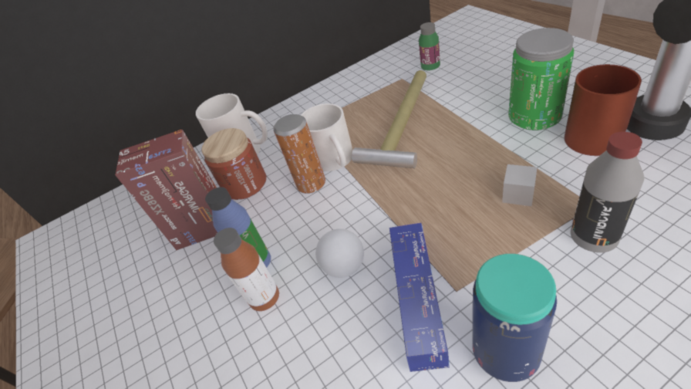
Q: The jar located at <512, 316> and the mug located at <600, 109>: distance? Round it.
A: 39 centimetres
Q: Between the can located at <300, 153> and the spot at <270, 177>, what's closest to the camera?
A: The can located at <300, 153>
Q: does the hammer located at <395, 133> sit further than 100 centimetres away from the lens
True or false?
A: False
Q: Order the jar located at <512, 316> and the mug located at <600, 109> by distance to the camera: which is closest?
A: The jar
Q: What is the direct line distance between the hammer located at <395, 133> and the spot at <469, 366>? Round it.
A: 41 centimetres
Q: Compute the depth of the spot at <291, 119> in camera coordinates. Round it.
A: 65 centimetres
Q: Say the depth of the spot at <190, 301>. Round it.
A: 62 centimetres
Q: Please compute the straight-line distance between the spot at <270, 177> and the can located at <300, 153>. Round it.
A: 14 centimetres
